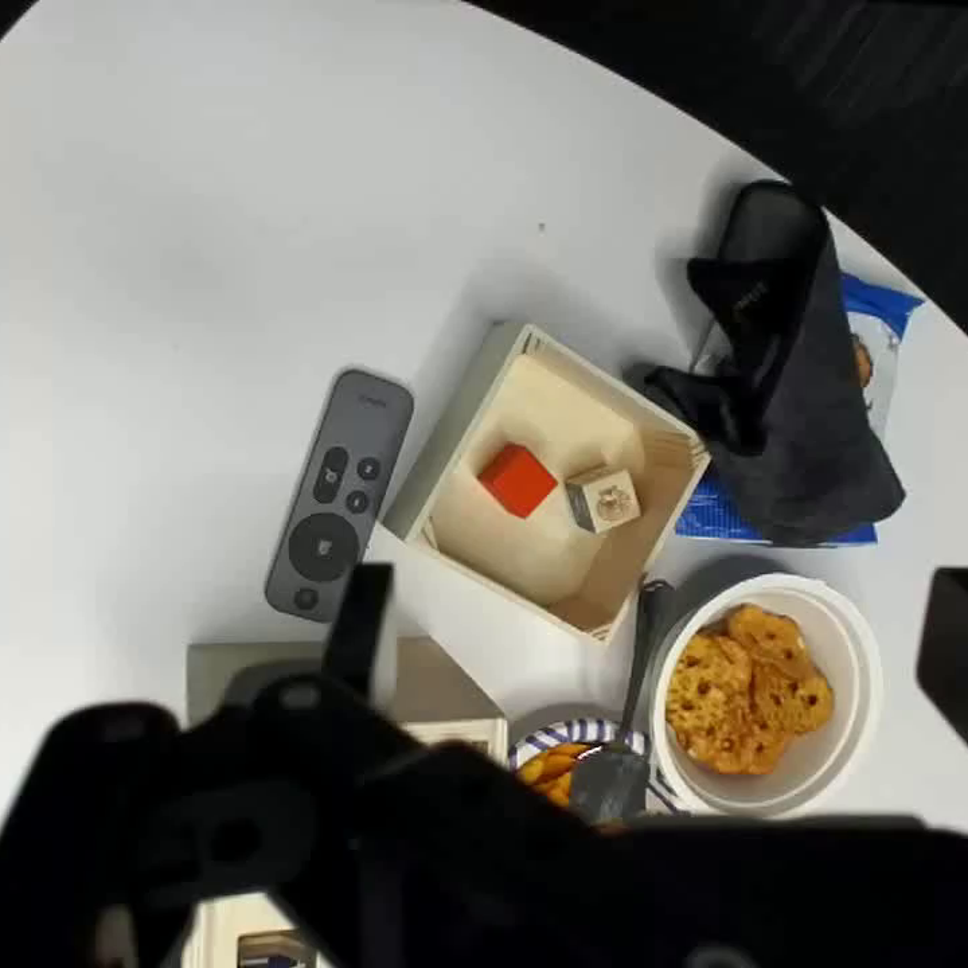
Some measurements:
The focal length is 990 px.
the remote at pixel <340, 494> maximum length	141 millimeters
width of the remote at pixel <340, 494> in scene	45 millimeters
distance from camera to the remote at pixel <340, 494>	549 millimeters
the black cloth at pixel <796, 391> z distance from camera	556 millimeters
